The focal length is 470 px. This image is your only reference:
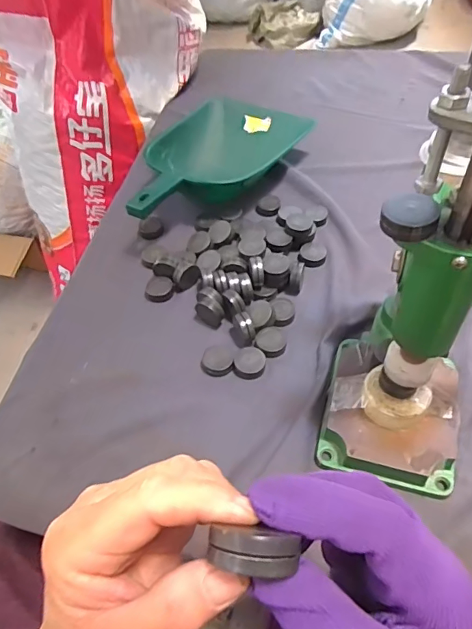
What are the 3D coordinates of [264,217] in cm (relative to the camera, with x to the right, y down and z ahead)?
(3.9, -13.3, 65.2)

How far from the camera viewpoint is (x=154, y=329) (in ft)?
1.771

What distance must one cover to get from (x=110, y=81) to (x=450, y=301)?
2.482 feet

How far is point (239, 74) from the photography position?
962 millimetres

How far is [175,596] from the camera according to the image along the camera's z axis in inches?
6.45

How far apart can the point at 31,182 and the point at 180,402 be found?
2.372 feet

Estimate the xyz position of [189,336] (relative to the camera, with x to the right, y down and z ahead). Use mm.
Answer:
(-52, 25, 523)

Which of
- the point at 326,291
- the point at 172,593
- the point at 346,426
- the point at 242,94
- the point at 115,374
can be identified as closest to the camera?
the point at 172,593

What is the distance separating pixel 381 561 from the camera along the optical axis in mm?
161

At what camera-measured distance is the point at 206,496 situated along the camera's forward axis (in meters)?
0.174

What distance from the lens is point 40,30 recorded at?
0.791 metres

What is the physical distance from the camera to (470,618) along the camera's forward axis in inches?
6.40

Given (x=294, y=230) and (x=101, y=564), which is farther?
(x=294, y=230)

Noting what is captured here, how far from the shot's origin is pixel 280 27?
2297 mm

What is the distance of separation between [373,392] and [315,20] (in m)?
2.437

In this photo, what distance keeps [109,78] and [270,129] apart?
1.041 feet

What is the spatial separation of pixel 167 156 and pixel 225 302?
27.4 centimetres

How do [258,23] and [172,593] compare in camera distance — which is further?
[258,23]

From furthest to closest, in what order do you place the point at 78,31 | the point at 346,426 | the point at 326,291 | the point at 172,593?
the point at 78,31
the point at 326,291
the point at 346,426
the point at 172,593

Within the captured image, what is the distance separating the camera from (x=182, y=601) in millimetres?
163

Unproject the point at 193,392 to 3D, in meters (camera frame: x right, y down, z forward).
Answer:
(-0.044, 0.082, 0.487)

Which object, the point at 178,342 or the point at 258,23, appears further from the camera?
the point at 258,23

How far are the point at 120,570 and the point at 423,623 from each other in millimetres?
113
